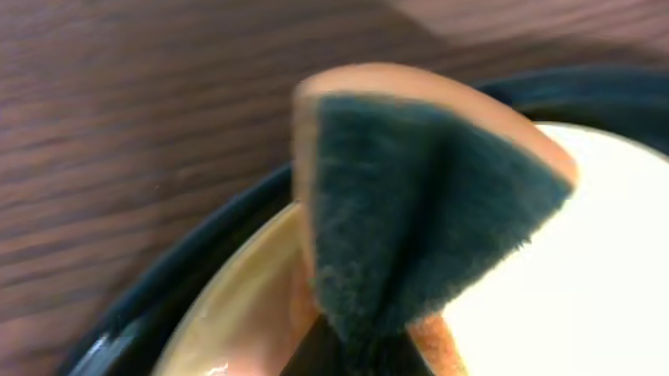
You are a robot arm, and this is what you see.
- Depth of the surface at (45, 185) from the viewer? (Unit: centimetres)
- 10.6 cm
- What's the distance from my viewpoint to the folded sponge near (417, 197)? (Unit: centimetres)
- 9.1 cm
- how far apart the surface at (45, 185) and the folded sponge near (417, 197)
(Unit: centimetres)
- 9.5 cm
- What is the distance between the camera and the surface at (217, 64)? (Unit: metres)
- 0.111 m
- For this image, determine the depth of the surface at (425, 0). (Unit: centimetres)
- 11.8 cm
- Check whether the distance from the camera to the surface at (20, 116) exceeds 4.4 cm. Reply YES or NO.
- YES
